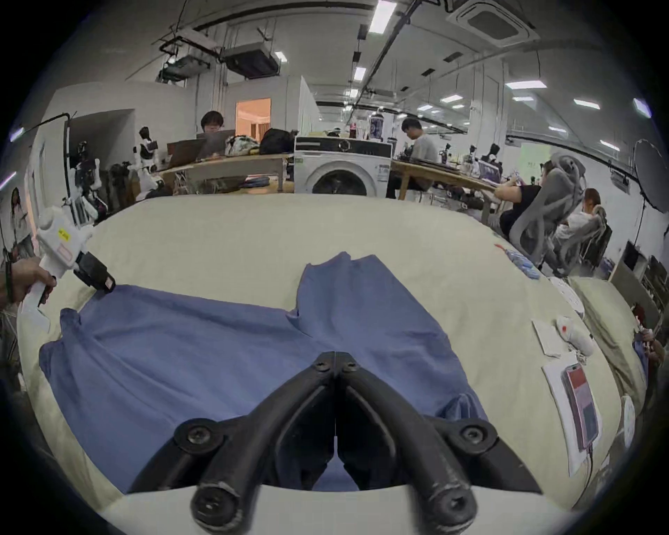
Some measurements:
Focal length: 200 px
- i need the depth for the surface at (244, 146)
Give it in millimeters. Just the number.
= 1026
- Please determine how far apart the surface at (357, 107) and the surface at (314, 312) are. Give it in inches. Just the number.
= 332
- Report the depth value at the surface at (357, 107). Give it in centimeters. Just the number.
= 591
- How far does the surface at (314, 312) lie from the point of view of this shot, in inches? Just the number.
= 10
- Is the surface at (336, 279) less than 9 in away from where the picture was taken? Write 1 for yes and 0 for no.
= 0
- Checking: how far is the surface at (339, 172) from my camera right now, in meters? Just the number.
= 1.12
